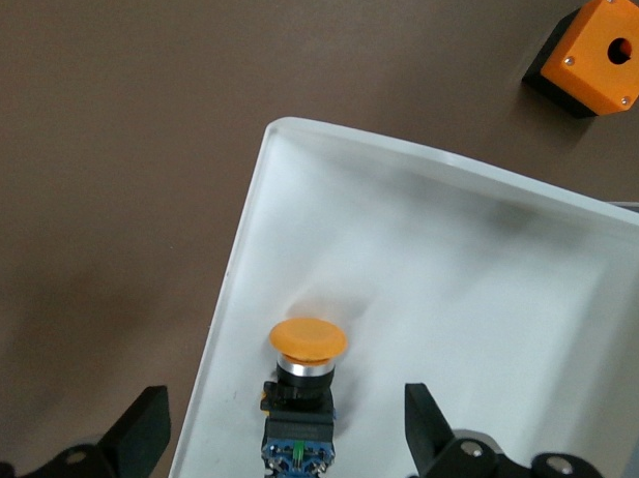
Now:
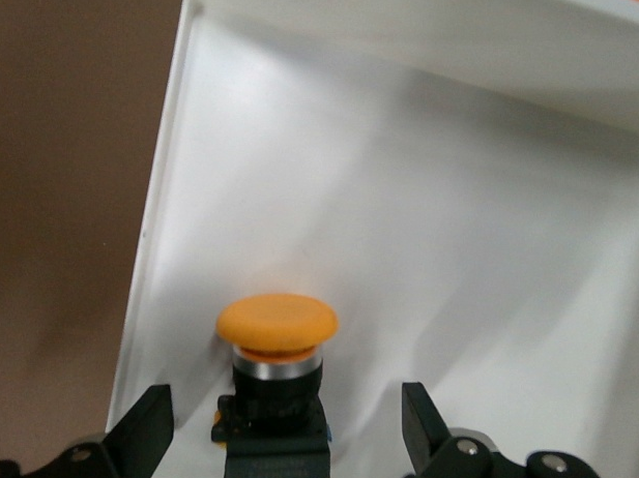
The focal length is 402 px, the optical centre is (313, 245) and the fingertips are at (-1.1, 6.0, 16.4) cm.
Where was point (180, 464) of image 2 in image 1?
[236, 421]
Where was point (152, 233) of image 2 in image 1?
[232, 273]
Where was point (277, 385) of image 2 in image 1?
[303, 379]
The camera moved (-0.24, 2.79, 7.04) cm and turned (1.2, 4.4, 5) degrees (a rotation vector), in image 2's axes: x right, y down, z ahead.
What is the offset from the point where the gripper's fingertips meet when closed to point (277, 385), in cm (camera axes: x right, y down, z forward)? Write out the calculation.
Same point in image 1: (303, 379)
Lens distortion: small
Corrected for the turn = (303, 379) rotated by (-1.2, -4.4, -5) degrees = (284, 391)
Parallax in x = 284 - 277 = 7 px, too small to triangulate
Depth by eye ≈ 12.9 cm
Right of the camera = (x - centre x) · depth / focal length = (277 - 313) · 12.9 / 402 = -1.2 cm
Down from the camera = (y - centre y) · depth / focal length = (385 - 245) · 12.9 / 402 = 4.5 cm
From the fingertips = (right, down, depth) - fingertips = (-1.2, 4.5, 12.9) - (-1.1, 6.0, 16.4) = (-0.1, -1.5, -3.5) cm
Would the fingertips close on that exact spot? no
